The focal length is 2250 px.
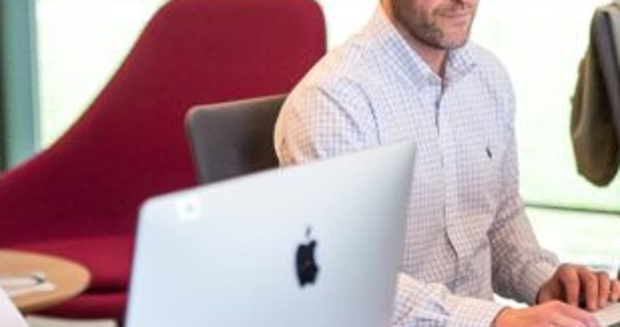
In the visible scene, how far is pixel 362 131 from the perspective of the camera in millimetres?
3266

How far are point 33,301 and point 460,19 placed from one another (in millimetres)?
1405

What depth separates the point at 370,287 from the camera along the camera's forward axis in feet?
6.52

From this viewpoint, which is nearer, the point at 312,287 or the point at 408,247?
the point at 312,287

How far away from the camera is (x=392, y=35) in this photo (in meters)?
3.37

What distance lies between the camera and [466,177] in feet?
11.5

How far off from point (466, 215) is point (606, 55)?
1005 millimetres

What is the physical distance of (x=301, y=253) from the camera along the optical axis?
1.86 metres

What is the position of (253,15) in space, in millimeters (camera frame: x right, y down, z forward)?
(-141, -373, 5645)

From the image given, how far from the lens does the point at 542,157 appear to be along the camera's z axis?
6.31 meters

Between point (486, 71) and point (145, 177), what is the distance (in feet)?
7.32

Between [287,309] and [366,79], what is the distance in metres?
1.48

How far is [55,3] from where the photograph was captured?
720cm

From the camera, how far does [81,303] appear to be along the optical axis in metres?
5.09

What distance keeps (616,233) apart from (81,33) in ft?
6.42

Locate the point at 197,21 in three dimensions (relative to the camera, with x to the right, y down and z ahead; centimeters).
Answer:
(-28, -36, 569)

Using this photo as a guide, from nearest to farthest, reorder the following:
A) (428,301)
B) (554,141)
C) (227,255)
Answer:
(227,255)
(428,301)
(554,141)

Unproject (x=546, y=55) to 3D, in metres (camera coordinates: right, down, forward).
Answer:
(0.66, -0.30, 6.27)

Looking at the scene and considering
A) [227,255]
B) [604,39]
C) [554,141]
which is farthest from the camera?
[554,141]

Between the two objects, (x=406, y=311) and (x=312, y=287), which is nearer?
(x=312, y=287)

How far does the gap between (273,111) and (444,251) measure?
0.35m

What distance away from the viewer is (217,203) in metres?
1.75

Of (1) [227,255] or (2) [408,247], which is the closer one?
(1) [227,255]
